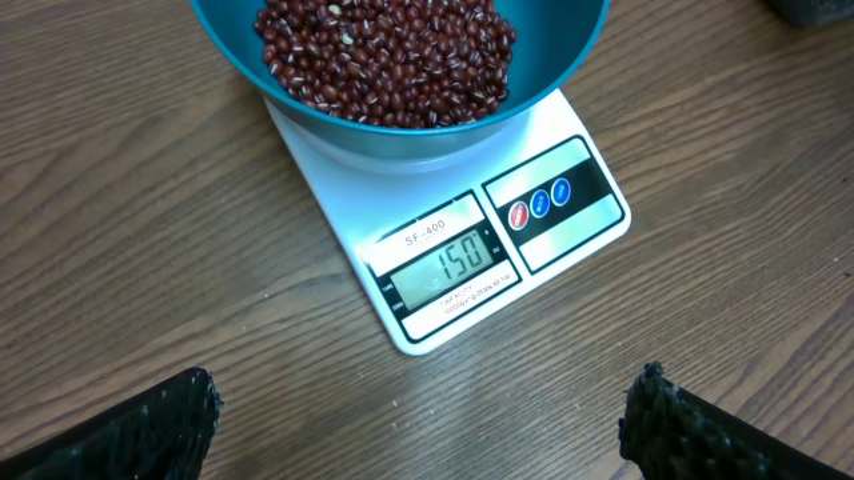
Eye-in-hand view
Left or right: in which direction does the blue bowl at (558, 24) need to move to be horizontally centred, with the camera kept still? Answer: Left
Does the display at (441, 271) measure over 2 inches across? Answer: No
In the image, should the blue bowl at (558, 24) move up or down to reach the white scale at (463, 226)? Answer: Down
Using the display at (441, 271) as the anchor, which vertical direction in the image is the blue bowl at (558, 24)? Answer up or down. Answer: Up
